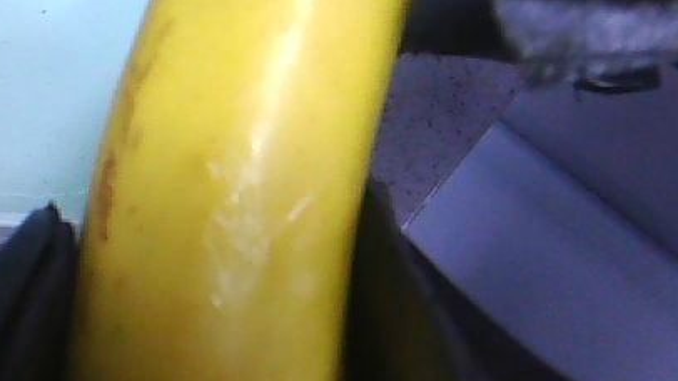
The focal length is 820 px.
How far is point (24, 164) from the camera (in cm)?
29.0
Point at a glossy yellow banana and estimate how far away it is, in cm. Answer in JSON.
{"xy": [204, 373], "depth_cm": 9.5}
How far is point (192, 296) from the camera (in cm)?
9.7
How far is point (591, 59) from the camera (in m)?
0.099
